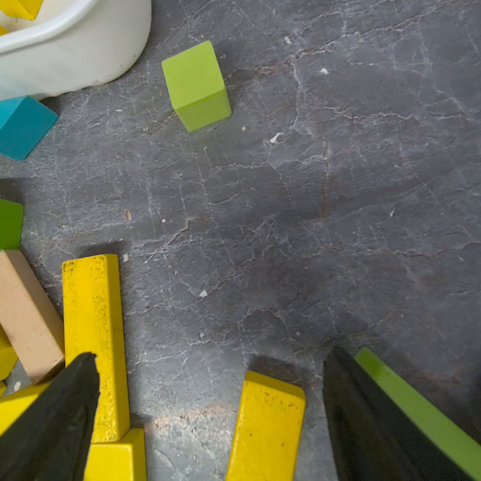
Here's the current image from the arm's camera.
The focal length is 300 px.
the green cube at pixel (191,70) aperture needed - 30 mm
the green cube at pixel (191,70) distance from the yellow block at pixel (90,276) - 122 mm
